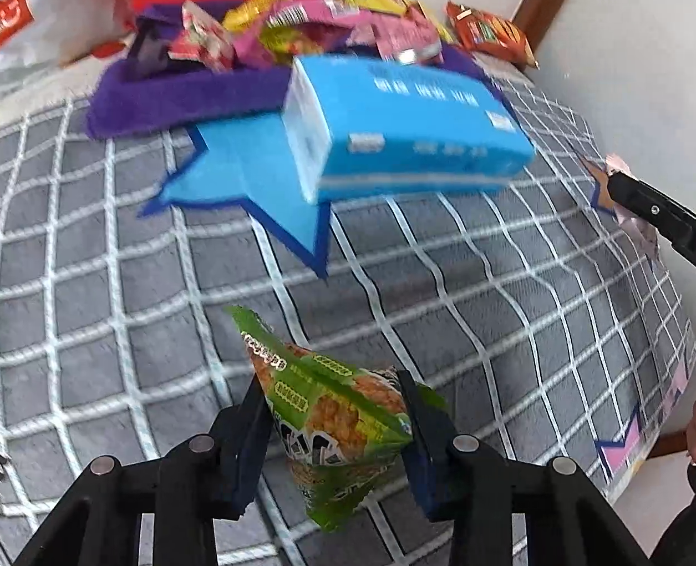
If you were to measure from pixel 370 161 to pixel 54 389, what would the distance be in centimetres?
19.7

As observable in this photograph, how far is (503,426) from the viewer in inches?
6.38

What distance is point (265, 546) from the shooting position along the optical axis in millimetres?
109

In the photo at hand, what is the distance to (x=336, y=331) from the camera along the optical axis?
16.3 cm

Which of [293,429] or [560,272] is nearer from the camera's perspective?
[293,429]

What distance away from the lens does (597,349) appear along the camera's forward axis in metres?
0.209

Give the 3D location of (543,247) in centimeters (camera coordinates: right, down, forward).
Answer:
(15.5, -2.9, 23.9)

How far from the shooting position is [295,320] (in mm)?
161

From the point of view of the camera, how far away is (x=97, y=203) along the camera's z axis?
159mm

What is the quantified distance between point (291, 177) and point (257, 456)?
16.6 cm

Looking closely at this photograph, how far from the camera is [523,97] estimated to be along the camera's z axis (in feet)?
1.238

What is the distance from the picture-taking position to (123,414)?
0.115m

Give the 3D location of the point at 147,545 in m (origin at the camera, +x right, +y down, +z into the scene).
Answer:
(-0.084, 0.112, 0.094)

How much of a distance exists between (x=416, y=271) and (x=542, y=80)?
2.200 ft

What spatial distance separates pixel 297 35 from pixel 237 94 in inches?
2.83

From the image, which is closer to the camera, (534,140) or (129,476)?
(129,476)

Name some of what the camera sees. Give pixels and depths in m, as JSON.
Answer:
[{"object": "grey checked blanket", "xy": [61, 296], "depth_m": 0.131}, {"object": "green snack packet", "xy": [333, 412], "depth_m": 0.085}]

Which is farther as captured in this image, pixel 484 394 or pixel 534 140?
pixel 534 140
